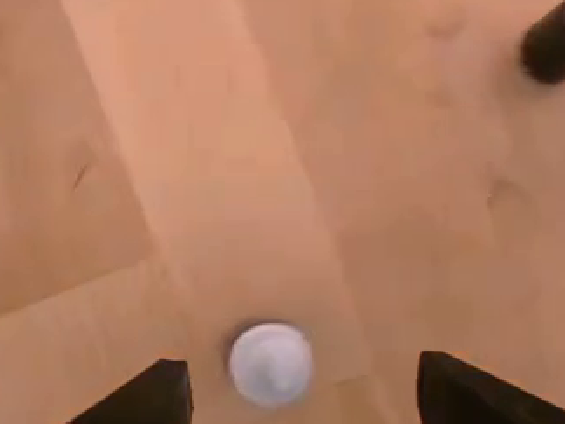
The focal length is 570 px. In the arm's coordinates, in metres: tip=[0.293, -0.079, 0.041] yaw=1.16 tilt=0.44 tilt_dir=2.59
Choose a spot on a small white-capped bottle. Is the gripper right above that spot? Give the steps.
Small white-capped bottle: at (271, 365)
Going straight down, the gripper lands at: (305, 372)
Gap right in the image ≈ -0.007 m
Gap up in the image ≈ 0.001 m
Image right, in the arm's axes = (cos(yaw), sin(yaw)) = (cos(1.16), sin(1.16)) = (0.399, 0.917)
Image up, in the arm's axes = (-sin(yaw), cos(yaw)) = (-0.917, 0.399)
Move = gap right × image right + gap up × image up = -0.007 × (0.399, 0.917) + 0.001 × (-0.917, 0.399) = (-0.004, -0.006) m
New position = tip + move = (0.293, -0.079) + (-0.004, -0.006) = (0.289, -0.085) m
Distance to move = √((-0.004)² + (-0.006)²) = 0.007 m
Lined up (within 0.02 m)? 0.007 < 0.02, so yes
